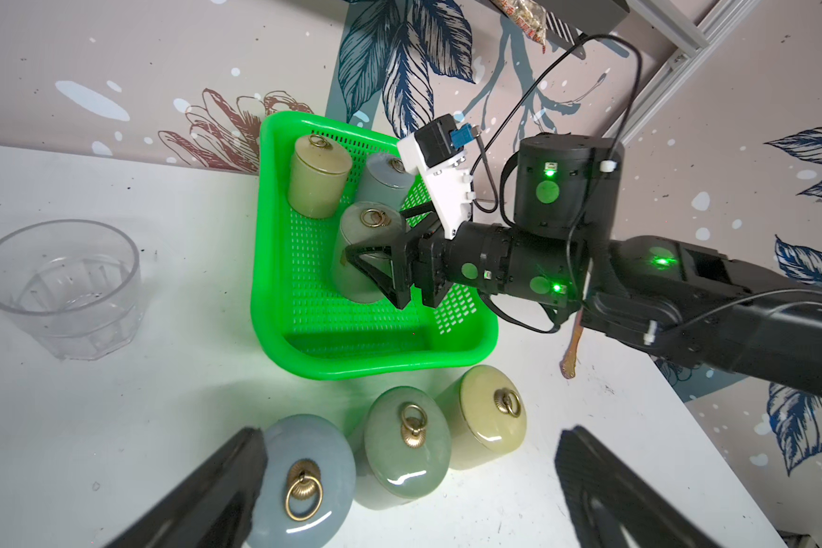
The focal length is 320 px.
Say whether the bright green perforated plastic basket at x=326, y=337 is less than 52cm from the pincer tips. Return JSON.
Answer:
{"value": true}
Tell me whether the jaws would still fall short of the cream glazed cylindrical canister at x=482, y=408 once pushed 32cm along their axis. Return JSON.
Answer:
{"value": false}
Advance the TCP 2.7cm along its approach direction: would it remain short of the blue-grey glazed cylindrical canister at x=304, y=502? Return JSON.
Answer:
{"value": true}
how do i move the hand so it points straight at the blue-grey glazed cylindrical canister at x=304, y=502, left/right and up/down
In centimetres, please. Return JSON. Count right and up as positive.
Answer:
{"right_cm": -7.0, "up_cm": -13.4}
